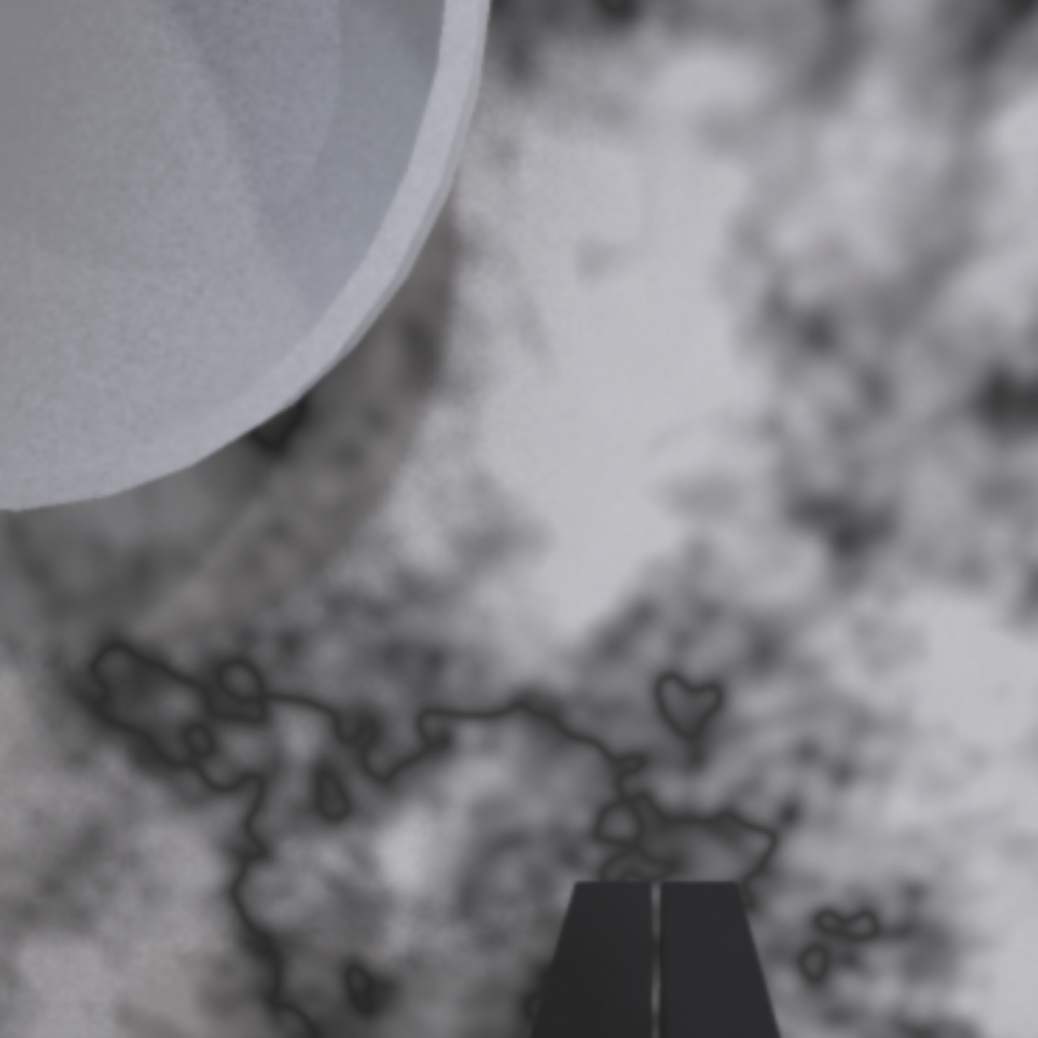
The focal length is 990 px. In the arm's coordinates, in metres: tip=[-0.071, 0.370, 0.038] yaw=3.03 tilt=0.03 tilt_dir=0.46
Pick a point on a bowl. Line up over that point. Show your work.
Bowl: at (82, 208)
Where the gripper would land: (661, 848)
Offset right in the picture ≈ -0.075 m
Offset up in the picture ≈ 0.091 m
Picture right, in the arm's axes = (cos(yaw), sin(yaw)) = (cos(3.03), sin(3.03)) = (-0.994, 0.111)
Picture up, in the arm's axes = (-sin(yaw), cos(yaw)) = (-0.111, -0.994)
Move = offset right × picture right + offset up × picture up = -0.075 × (-0.994, 0.111) + 0.091 × (-0.111, -0.994) = (0.064, -0.099) m
New position = tip + move = (-0.071, 0.370) + (0.064, -0.099) = (-0.007, 0.271) m
Distance to move = √(0.064² + (-0.099)²) = 0.118 m
Lined up before moving (within 0.02 m)? 0.118 ≥ 0.02, so no
